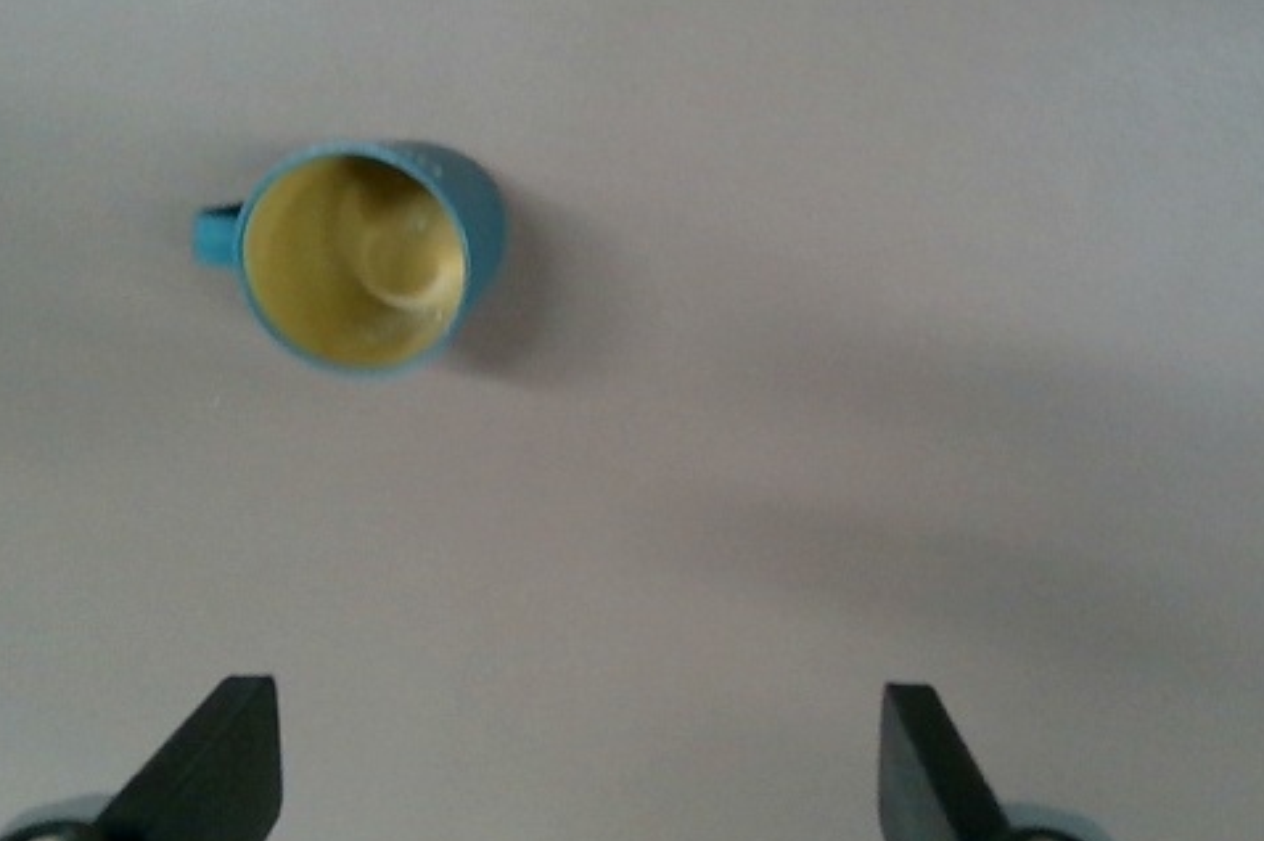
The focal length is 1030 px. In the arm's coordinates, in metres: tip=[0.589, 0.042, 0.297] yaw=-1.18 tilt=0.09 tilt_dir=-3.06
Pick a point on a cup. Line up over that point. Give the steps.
Cup: at (366, 247)
Where the gripper would land: (645, 329)
Offset right in the image: about -0.123 m
Offset up in the image: about 0.039 m
Image right, in the arm's axes = (cos(yaw), sin(yaw)) = (cos(-1.18), sin(-1.18)) = (0.381, -0.925)
Image up, in the arm's axes = (-sin(yaw), cos(yaw)) = (0.925, 0.381)
Move = offset right * image right + offset up * image up = -0.123 * (0.381, -0.925) + 0.039 * (0.925, 0.381) = (-0.011, 0.129) m
Goal = tip + move = (0.589, 0.042) + (-0.011, 0.129) = (0.578, 0.171) m
Length of the move = sqrt((-0.011)^2 + 0.129^2) = 0.129 m
Lined up before the move (within 0.02 m)? 0.129 >= 0.02, so no
